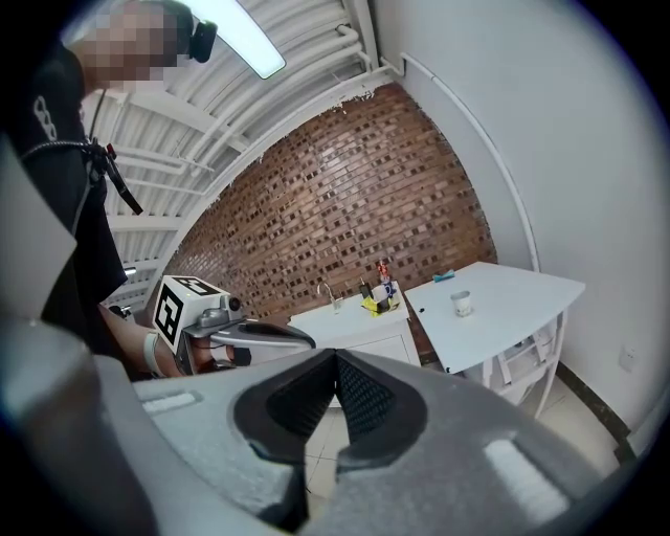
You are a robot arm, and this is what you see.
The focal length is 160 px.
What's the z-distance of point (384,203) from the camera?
111.5 cm or so.
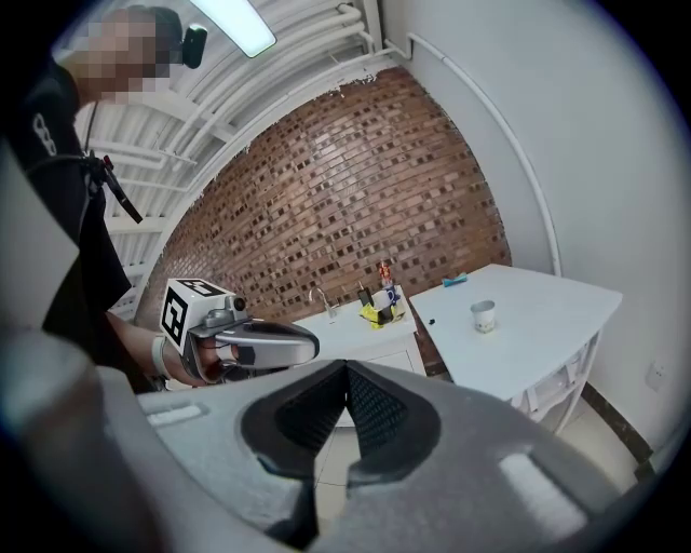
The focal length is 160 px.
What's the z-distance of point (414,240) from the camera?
100.2 cm or so.
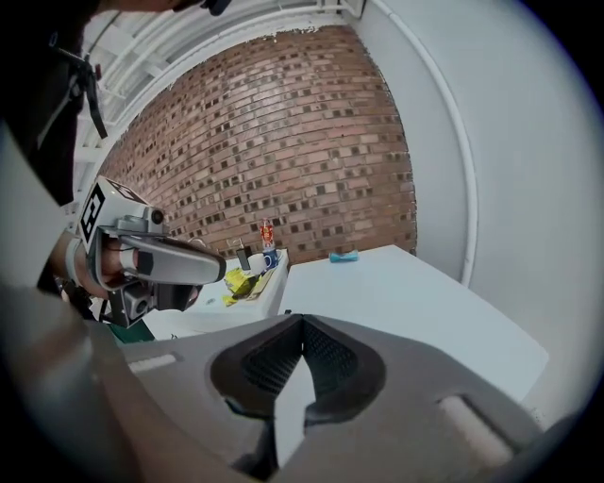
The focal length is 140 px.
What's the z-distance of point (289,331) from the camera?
9.2 cm or so.
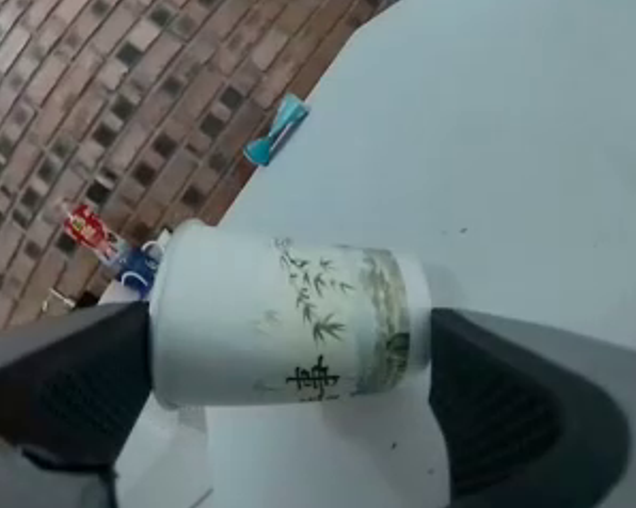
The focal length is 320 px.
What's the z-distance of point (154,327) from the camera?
8.4 cm or so.
